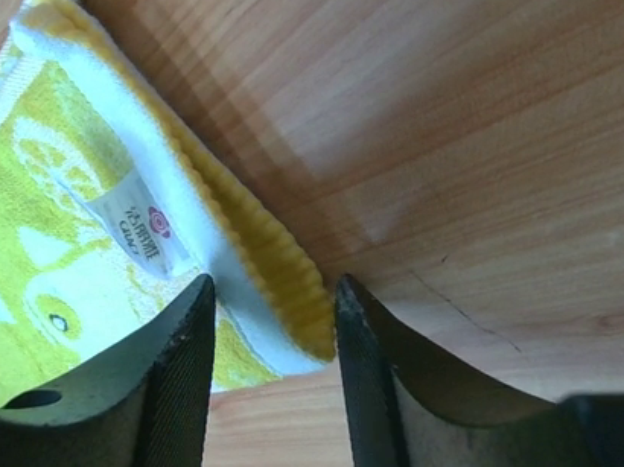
Which object lies further away from the lens, the point at [244, 218] or the point at [396, 335]? Return JSON.
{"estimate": "point at [244, 218]"}
From the camera's point of view, is the point at [257, 419] or the point at [356, 311] farther away? Return JSON.
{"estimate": "point at [257, 419]"}
The point at [117, 152] is it farther from camera than the point at [422, 99]? Return JSON.
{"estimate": true}
What's the depth to the point at [451, 134]? In centimetres, please. Return JSON.
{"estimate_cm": 11.3}
The point at [422, 99] from the point at [117, 152], distance? In centimetres, please. Return JSON.
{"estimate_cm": 7.9}
Estimate, in the real 3D scene, the distance from the point at [257, 419] to the point at [451, 134]. In centimetres, please. Return JSON.
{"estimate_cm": 13.0}
Determine the distance from the point at [396, 335] to the point at [356, 311]. In centimetres, please. Return JSON.
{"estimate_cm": 1.7}
